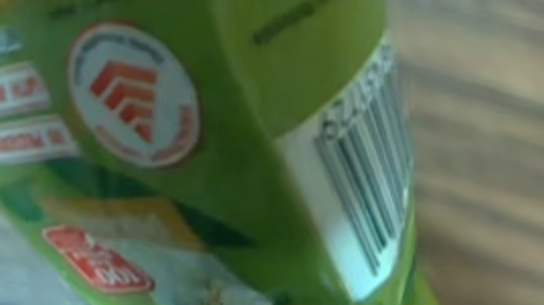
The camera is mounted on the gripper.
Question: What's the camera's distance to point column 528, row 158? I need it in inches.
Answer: 4.9 in

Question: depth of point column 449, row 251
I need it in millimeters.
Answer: 130 mm

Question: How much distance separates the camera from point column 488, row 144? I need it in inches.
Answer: 4.8 in

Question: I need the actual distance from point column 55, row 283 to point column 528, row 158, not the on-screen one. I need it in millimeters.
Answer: 93 mm

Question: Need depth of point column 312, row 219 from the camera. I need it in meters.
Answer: 0.071 m

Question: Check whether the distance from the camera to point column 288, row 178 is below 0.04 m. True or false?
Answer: false

